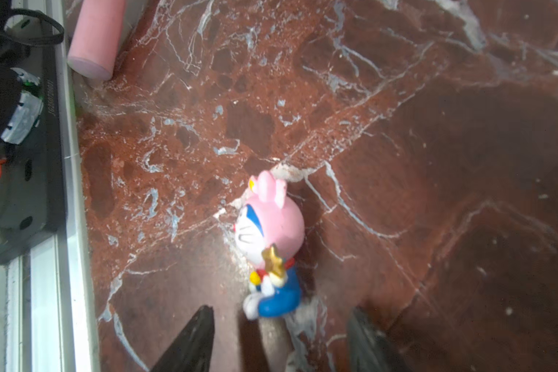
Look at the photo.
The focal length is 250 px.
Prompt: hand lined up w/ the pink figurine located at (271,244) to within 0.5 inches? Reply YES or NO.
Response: NO

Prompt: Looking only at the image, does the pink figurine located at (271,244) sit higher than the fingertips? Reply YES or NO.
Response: YES

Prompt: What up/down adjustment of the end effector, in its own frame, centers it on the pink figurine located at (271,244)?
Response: 1.1 inches up

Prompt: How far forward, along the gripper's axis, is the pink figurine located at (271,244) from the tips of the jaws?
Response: 0.3 inches

